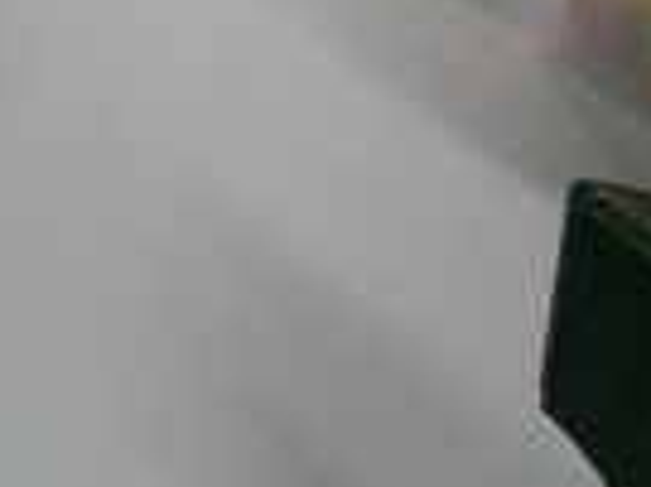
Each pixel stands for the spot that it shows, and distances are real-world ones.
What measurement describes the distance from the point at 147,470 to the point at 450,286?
0.059 m

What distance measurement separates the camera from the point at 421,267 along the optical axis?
18.5 cm

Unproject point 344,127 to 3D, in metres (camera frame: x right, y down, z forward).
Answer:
(0.003, -0.022, 0.202)

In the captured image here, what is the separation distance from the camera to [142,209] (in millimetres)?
196

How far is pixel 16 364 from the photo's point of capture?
18.1cm

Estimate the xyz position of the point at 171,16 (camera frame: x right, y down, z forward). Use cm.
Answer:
(-3.4, -4.9, 22.2)

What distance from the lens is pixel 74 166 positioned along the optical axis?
203 mm

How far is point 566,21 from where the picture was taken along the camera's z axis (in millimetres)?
206

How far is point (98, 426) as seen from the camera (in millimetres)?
174

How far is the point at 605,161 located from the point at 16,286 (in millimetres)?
108

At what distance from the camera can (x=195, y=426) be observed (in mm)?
173

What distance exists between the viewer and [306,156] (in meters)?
0.200

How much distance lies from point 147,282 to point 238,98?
44 millimetres

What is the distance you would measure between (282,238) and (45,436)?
0.178ft

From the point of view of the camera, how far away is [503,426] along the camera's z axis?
169 mm

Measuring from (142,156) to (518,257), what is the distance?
0.073 meters

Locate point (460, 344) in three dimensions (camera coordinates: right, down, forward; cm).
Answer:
(2.1, 1.6, 17.7)

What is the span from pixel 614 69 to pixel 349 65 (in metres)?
0.048
